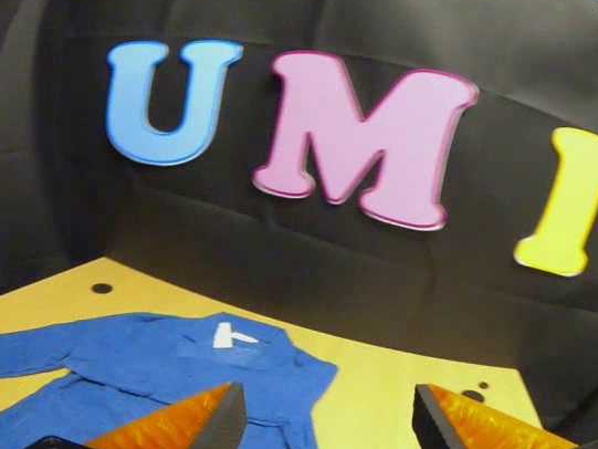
How far into the scene is the point at x=407, y=134, counting from the camera (cm)? Return JSON.
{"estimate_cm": 57.4}

How far into the scene is the point at x=39, y=209, counting from the camera (cm)? Return JSON.
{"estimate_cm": 82.6}

How far into the scene is the point at x=67, y=167, counting from the camera (cm)? Return JSON.
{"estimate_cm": 82.4}

How far into the scene is the point at x=314, y=104, counting from the camera (cm)? Return JSON.
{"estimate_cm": 60.5}

